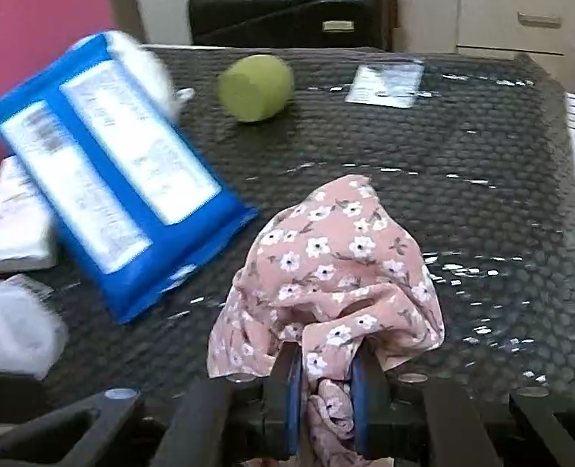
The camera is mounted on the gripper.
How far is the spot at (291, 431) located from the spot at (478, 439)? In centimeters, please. 3.7 centimeters
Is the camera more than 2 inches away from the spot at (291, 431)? Yes
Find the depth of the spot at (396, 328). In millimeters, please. 130 millimeters
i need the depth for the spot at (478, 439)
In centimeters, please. 7.4 centimeters
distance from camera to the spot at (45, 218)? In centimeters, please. 25.8 centimeters
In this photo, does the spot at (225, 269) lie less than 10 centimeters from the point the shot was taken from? No
